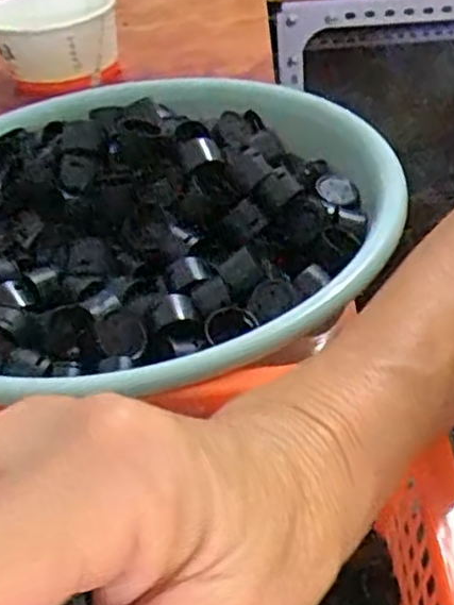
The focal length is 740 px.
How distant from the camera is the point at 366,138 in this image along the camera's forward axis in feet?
1.510

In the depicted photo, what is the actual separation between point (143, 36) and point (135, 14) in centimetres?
8.3

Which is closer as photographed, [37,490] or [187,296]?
[37,490]

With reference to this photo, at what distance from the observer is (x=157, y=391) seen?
0.300m

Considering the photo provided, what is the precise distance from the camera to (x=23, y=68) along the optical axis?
2.538ft

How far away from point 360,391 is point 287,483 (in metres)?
0.049

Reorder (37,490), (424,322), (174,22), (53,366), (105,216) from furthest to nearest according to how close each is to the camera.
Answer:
1. (174,22)
2. (105,216)
3. (53,366)
4. (424,322)
5. (37,490)

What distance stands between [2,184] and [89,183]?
5.0cm

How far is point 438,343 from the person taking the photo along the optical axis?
215 millimetres

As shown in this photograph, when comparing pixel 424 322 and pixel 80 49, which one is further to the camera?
pixel 80 49

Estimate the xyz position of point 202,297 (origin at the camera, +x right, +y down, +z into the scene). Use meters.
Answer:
(-0.011, -0.002, 0.355)

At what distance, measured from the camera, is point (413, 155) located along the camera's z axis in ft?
5.019

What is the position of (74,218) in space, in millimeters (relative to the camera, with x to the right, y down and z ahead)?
(-81, -44, 415)

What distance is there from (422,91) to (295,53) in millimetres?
566

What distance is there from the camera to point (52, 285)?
1.261 ft

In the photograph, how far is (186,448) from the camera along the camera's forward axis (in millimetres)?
139

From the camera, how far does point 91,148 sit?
0.437 metres

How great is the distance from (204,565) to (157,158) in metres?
0.310

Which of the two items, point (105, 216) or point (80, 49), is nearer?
point (105, 216)

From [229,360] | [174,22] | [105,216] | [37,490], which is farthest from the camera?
[174,22]

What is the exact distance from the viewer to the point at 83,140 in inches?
17.53

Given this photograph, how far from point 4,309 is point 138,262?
0.071 metres

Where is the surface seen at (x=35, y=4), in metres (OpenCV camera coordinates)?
(-0.195, -0.304, 0.825)
